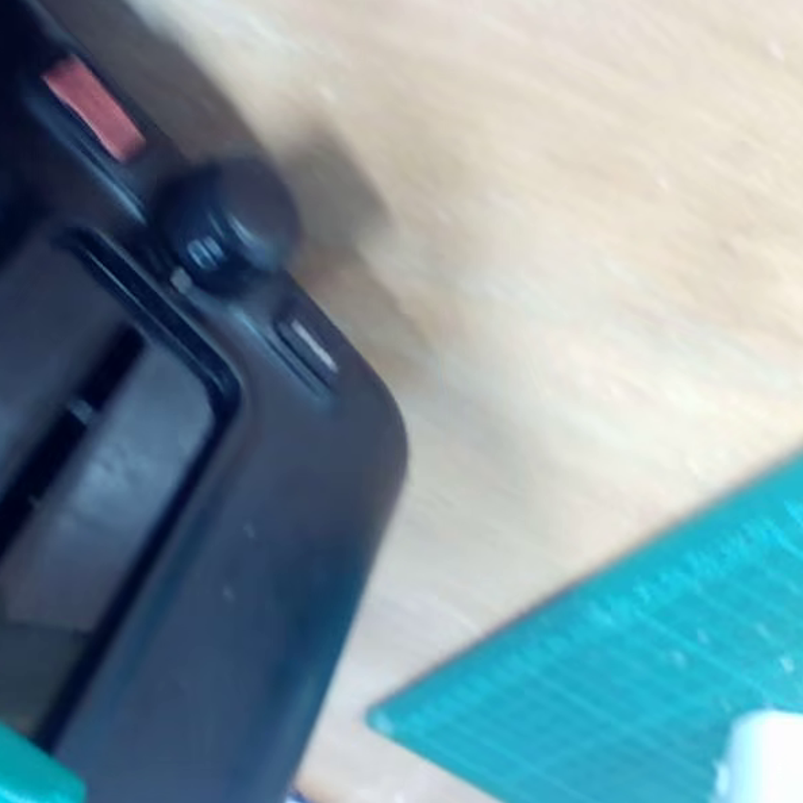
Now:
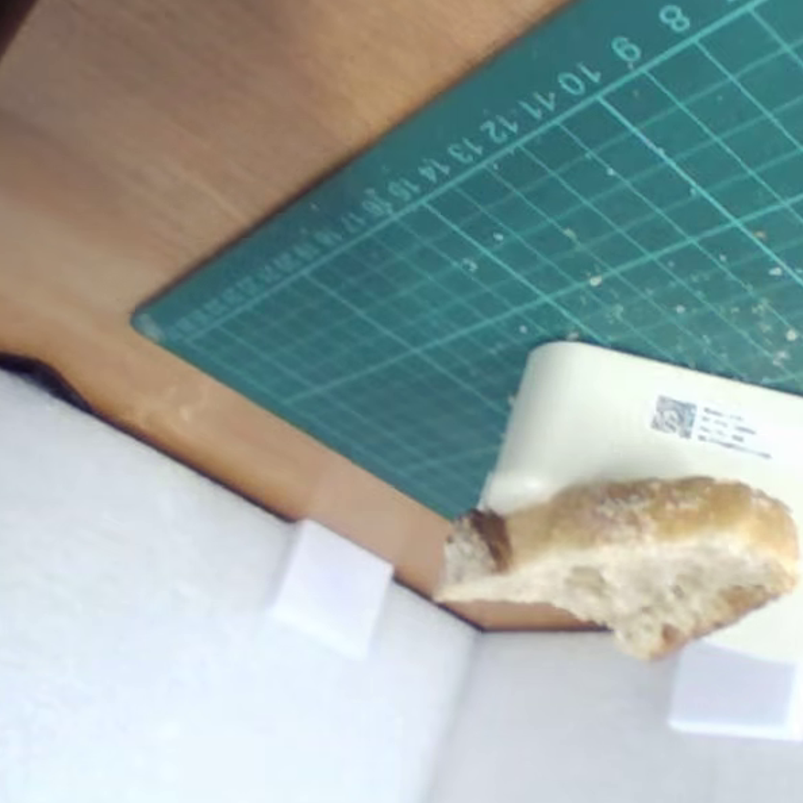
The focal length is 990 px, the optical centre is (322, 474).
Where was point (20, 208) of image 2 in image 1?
hidden
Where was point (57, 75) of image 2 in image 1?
hidden
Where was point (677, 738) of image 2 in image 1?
out of view
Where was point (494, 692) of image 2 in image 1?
out of view
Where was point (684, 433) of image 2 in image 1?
out of view
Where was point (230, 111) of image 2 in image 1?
[480, 558]
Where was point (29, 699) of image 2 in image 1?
out of view
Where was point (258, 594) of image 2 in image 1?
out of view
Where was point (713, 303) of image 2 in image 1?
out of view
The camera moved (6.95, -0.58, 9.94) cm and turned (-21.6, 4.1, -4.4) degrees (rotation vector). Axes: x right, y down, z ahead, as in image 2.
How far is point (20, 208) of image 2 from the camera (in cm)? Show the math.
Match in image 1: hidden, so can't triangulate
Estimated depth ≈ 40.9 cm
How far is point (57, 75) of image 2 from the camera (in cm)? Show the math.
Match in image 1: hidden, so can't triangulate
Estimated depth ≈ 32.6 cm
